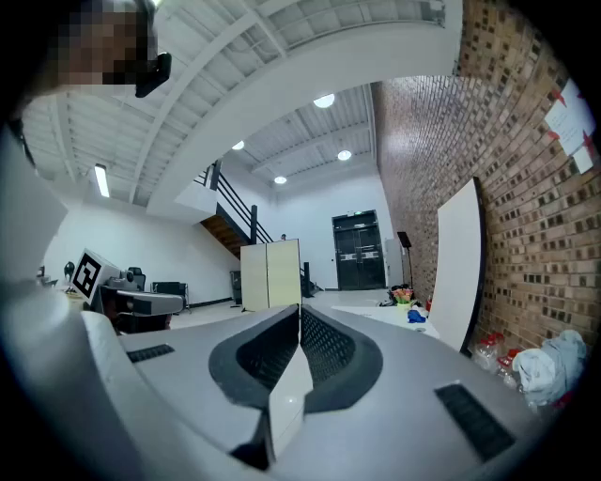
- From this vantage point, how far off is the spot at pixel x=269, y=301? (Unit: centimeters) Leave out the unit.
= 326.7
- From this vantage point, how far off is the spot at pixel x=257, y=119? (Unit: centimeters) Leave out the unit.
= 107.2
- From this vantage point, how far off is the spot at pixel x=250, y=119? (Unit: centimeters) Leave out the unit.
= 105.7
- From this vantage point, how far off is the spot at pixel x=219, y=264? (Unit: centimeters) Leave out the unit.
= 438.9
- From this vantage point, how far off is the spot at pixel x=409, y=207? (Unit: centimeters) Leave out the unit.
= 274.1
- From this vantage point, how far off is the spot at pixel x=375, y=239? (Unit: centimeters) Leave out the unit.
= 548.6
